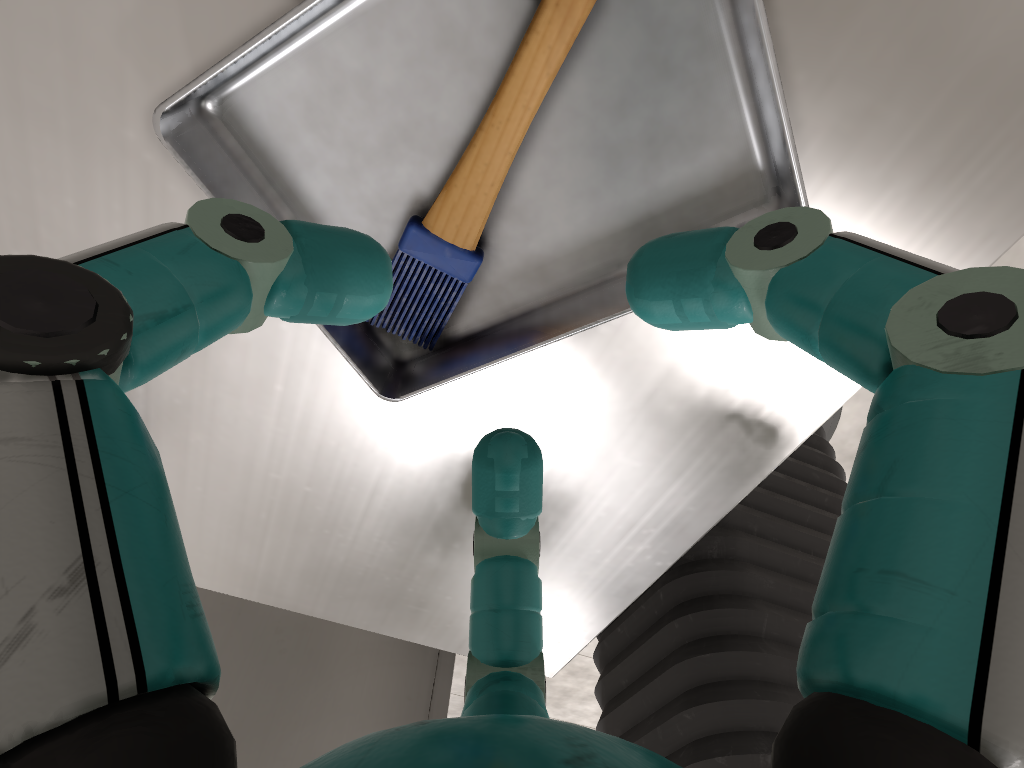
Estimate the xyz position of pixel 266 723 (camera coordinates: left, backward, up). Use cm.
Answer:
(40.6, -96.9, -56.2)

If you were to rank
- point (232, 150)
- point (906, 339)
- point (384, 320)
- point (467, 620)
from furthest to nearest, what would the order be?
point (467, 620) → point (384, 320) → point (232, 150) → point (906, 339)

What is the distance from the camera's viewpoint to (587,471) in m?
0.358

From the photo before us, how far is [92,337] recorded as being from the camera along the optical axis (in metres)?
0.066

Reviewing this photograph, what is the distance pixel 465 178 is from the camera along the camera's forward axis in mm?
234

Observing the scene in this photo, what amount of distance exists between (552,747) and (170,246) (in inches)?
3.22

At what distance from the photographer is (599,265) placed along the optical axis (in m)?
0.266

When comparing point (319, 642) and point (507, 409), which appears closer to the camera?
point (507, 409)

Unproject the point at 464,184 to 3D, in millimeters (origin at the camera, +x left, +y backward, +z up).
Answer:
(19, -236, 80)

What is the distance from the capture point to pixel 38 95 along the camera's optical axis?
0.781ft

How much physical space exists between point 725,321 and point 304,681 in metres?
1.149

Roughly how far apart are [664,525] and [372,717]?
2.920 ft

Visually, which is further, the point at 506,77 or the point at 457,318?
the point at 457,318

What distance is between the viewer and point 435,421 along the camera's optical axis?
1.113ft

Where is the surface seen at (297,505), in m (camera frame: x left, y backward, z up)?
(0.146, -0.397, -0.082)

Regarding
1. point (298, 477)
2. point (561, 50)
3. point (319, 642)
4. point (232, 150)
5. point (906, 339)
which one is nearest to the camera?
point (906, 339)

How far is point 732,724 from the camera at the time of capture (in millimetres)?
568

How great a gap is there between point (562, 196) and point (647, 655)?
0.624 meters

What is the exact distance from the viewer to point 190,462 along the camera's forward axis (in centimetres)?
37.6

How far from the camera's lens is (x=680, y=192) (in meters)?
0.243

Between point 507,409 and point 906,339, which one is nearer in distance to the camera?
point 906,339

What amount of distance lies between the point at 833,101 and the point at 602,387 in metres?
0.161

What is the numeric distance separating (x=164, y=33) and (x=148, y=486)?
0.234 meters
